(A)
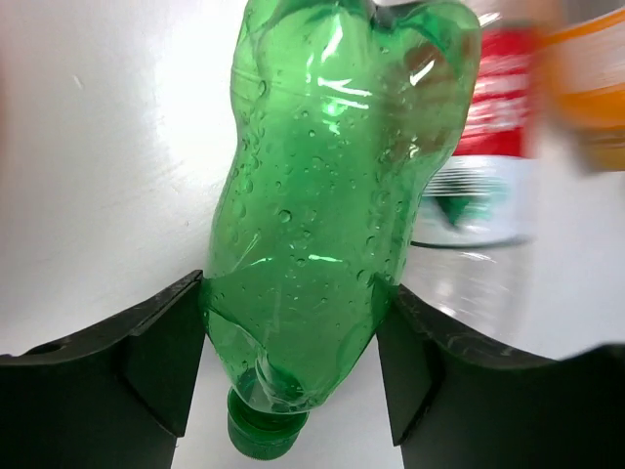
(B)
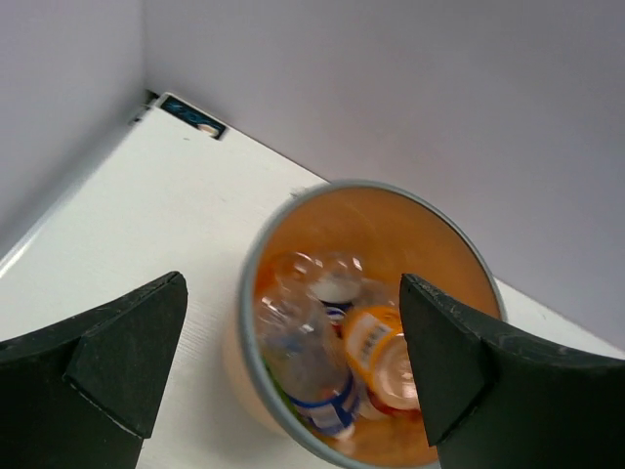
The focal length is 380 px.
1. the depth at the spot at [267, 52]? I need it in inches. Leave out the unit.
19.5
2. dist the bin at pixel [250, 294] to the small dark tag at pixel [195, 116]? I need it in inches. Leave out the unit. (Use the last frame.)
17.0
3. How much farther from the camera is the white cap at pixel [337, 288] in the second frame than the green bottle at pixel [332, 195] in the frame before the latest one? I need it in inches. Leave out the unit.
11.4
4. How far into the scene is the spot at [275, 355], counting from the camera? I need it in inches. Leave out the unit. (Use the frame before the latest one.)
4.3
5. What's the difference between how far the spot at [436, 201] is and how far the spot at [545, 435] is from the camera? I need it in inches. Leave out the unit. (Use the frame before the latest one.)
4.5
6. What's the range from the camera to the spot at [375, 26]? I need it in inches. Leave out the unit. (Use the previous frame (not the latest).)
3.8
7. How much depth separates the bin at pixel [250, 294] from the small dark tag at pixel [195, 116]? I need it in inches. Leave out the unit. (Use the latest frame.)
13.2
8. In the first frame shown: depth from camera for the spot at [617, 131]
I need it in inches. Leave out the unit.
7.6
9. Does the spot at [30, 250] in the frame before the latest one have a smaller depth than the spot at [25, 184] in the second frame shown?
Yes.
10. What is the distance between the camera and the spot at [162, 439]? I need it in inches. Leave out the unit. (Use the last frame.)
17.1
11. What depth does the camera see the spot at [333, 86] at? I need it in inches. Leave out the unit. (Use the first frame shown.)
3.8
